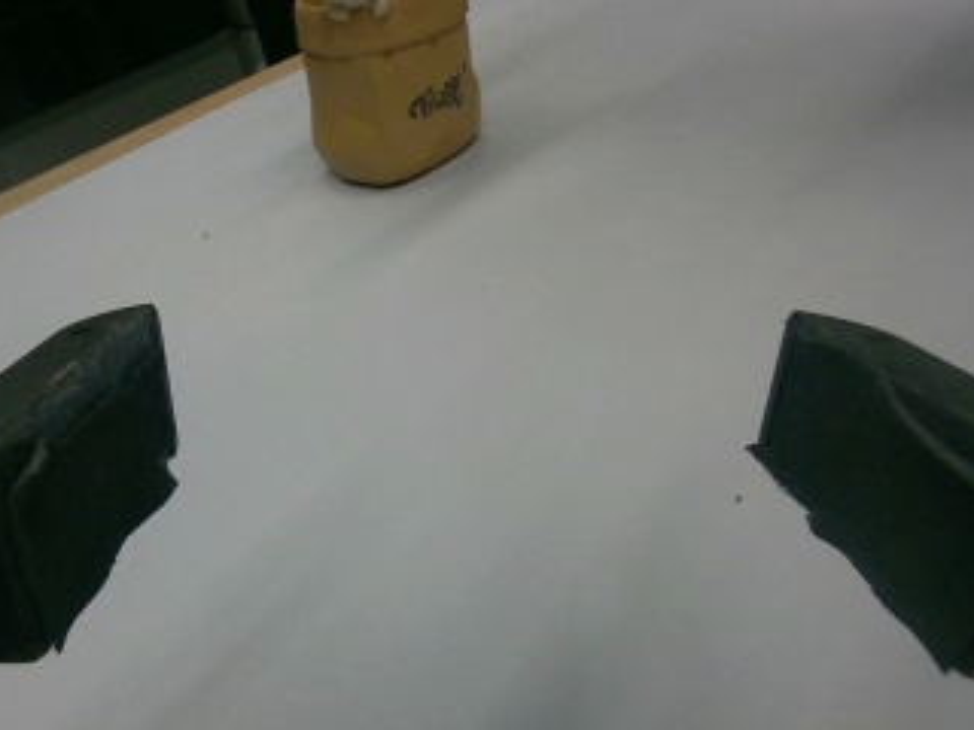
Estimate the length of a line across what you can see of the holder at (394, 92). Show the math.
Actual size ~ 7.8 cm
Edge pixels: (311, 98), (477, 75)
Apparent size = sqrt((477 - 311)**2 + (98 - 75)**2) = 168 px
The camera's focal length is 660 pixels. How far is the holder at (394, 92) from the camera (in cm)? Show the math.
Distance from the camera = focal length * actual size / apparent size = 660 * 7.8 / 168 = 30.6 cm
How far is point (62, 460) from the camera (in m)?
0.072
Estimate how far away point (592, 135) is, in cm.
31.8
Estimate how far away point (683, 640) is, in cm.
13.6
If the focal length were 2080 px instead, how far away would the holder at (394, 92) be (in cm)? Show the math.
Distance from the camera = focal length * actual size / apparent size = 2080 * 7.8 / 168 = 96.6 cm
